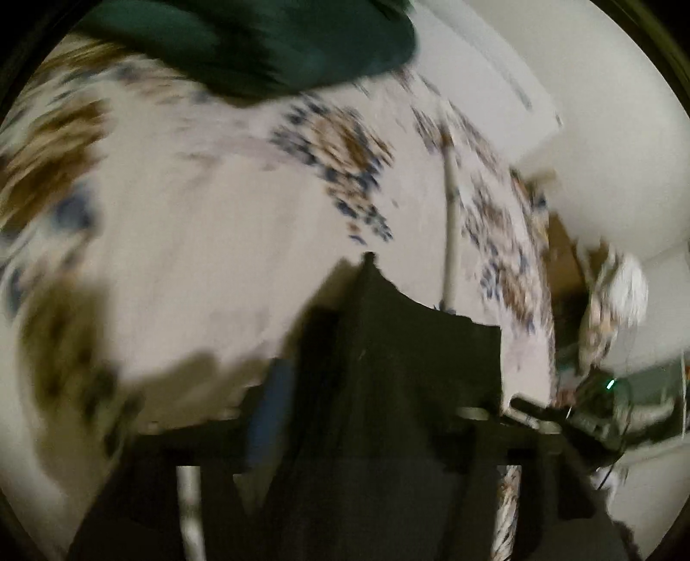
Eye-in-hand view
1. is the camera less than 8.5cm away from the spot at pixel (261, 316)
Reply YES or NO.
NO
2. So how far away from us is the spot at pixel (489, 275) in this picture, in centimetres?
41.1cm.
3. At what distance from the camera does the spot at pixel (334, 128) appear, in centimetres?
The depth is 30.1cm.
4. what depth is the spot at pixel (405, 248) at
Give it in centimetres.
Its depth is about 30.6cm.
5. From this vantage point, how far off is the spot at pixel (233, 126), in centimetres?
The camera is 21.4cm from the spot at pixel (233, 126).
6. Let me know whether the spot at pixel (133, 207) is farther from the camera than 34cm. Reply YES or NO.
NO
